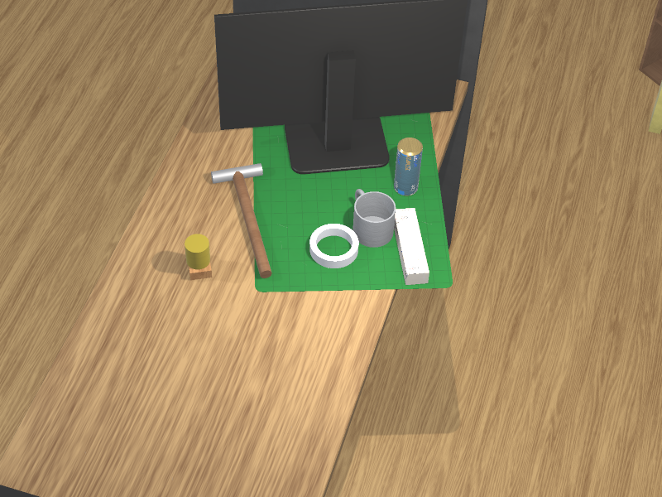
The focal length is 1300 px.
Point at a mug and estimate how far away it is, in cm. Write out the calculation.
Pixel: (373, 218)
Opposite edges: (372, 247), (376, 191)
Span in pixels = √((376 - 372)² + (247 - 191)²) = 56 px
Real span ≈ 11.7 cm
Depth = focal length × real span / span in pixels = 1300 × 11.7 / 56 = 271.6 cm
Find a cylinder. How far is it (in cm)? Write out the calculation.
Pixel: (197, 251)
Opposite edges: (196, 233), (198, 268)
Span in pixels = √((198 - 196)² + (268 - 233)²) = 35 px
Real span ≈ 7.1 cm
Depth = focal length × real span / span in pixels = 1300 × 7.1 / 35 = 263.7 cm
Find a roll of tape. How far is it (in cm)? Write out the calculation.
Pixel: (333, 259)
Opposite edges: (309, 246), (357, 246)
Span in pixels = 357 - 309 = 48 px
Real span ≈ 10.0 cm
Depth = focal length × real span / span in pixels = 1300 × 10.0 / 48 = 270.8 cm
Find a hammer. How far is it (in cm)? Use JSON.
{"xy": [247, 209], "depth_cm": 275.9}
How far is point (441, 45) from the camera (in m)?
2.73
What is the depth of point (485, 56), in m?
4.08
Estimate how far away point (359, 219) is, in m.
2.69
